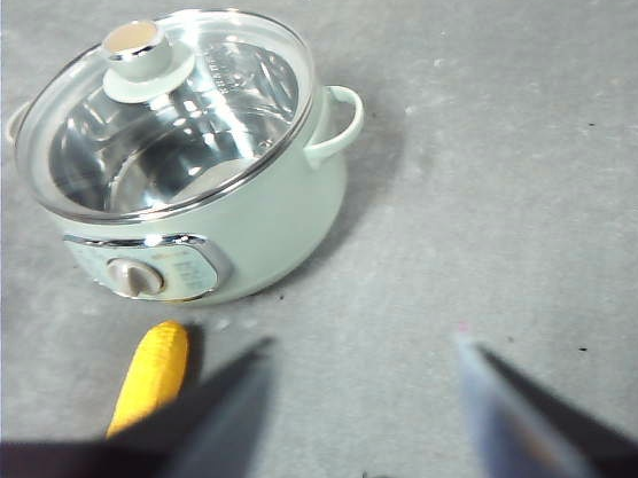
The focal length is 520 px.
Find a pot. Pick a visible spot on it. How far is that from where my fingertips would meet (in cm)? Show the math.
Where the fingertips would meet: at (375, 347), depth ≈ 13.4 cm
Pot: at (189, 159), depth ≈ 49.2 cm
Ahead = object depth - fingertip depth = 49.2 - 13.4 = 35.8 cm
Right of the fingertips ≈ -17.7 cm
Down from the fingertips ≈ -11.0 cm
Total distance = √(ahead² + right² + down²) = √(35.8² + (-17.7)² + (-11.0)²) = 41.4 cm
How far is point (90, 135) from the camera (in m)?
0.433
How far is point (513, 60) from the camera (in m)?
0.582
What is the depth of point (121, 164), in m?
0.459
